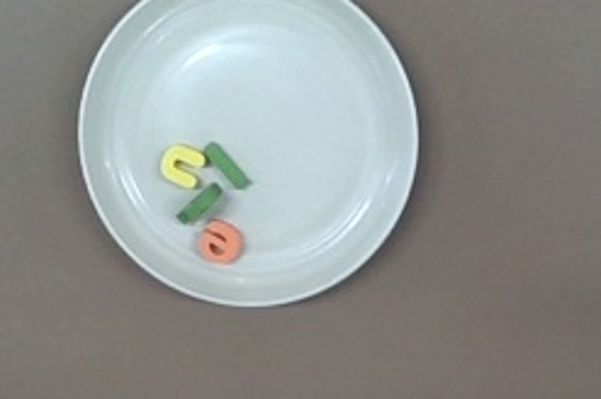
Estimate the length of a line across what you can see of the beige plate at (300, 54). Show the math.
Real size ≈ 19.9 cm
Edges: (79, 136), (417, 136)
Apparent size = 417 - 79 = 338 px
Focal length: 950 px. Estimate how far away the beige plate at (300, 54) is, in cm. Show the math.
Distance = focal length · real size / apparent size = 950 · 19.9 / 338 = 55.9 cm
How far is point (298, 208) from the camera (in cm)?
58.2
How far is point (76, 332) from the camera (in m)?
0.610
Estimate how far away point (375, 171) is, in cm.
56.7
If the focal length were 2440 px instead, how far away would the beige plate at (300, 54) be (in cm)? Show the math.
Distance = focal length · real size / apparent size = 2440 · 19.9 / 338 = 143.7 cm
